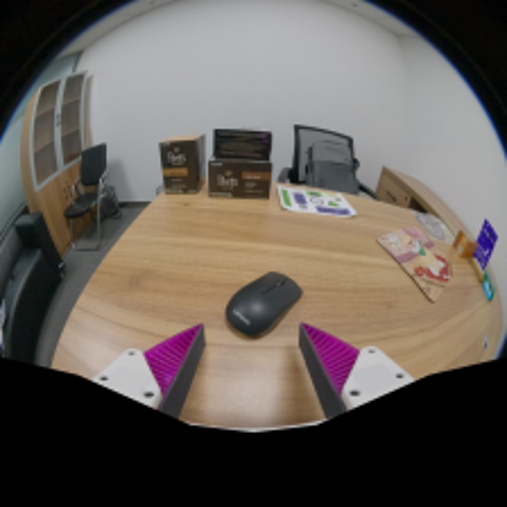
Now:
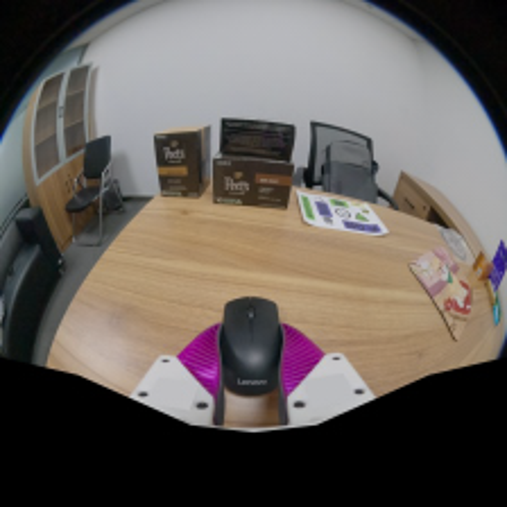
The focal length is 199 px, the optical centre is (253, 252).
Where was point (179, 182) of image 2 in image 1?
[181, 181]
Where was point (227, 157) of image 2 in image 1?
[219, 159]
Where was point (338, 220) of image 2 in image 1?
[312, 206]
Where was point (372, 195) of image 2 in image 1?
[353, 190]
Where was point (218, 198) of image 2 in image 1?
[212, 192]
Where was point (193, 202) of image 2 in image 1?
[192, 197]
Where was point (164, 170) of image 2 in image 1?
[167, 172]
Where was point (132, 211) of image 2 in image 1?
[128, 216]
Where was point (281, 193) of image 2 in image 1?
[263, 186]
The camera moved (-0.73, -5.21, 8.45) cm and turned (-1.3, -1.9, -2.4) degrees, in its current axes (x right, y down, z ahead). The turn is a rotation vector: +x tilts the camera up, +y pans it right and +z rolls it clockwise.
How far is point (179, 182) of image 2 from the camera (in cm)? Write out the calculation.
In image 1: (181, 181)
Lens distortion: too large to triangulate
Depth ≈ 37.2 cm
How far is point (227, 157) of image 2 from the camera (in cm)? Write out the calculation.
In image 1: (219, 159)
Lens distortion: too large to triangulate
Depth ≈ 32.3 cm
